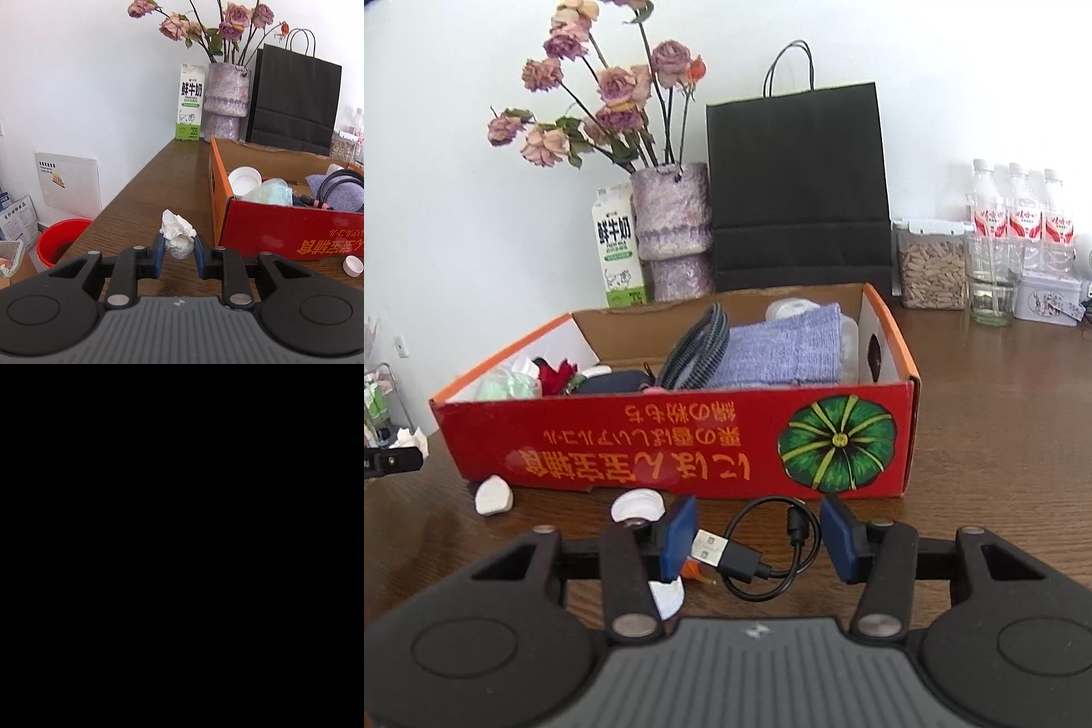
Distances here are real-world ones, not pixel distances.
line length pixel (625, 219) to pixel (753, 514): 23.0 inches
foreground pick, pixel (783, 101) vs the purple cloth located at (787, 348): the purple cloth located at (787, 348)
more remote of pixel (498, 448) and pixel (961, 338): pixel (961, 338)
